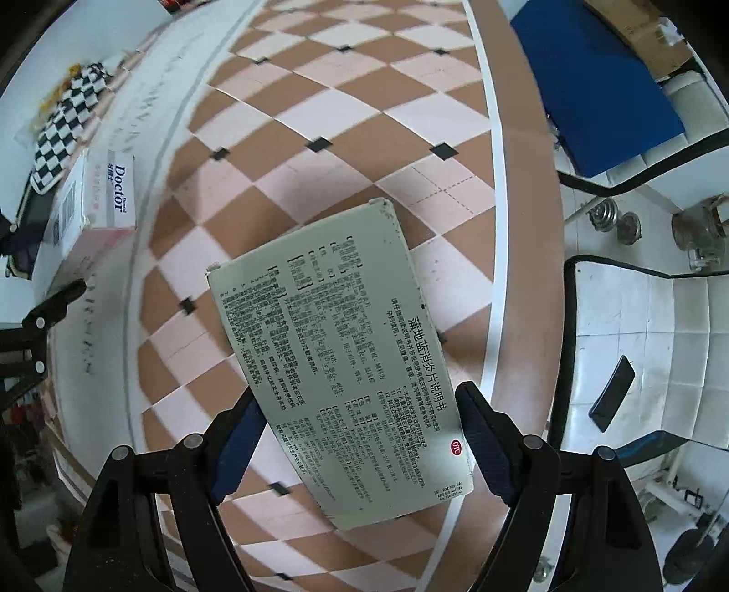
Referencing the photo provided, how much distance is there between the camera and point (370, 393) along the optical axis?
95 millimetres

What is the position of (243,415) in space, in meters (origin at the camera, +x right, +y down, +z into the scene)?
(-0.041, 0.037, 0.085)

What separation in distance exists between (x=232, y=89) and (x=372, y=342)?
242mm

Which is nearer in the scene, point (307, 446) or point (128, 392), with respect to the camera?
point (307, 446)

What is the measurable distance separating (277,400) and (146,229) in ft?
0.628

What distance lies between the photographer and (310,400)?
0.095 metres

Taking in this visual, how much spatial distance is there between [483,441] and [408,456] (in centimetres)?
3.1

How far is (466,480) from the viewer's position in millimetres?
98

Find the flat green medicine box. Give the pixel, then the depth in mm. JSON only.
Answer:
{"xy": [337, 364], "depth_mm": 94}

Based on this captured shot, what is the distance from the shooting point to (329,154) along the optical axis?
15.7 centimetres

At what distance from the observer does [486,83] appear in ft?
0.491

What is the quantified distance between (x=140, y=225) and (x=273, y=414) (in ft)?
0.665

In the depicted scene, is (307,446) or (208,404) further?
(208,404)

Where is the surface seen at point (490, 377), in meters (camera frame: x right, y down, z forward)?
(0.074, 0.040, 0.148)

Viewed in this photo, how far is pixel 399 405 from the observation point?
9.5 cm

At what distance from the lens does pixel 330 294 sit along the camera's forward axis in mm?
92

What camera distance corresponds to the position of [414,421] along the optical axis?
0.096 metres

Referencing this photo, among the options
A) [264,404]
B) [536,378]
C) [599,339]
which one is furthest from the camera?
[599,339]
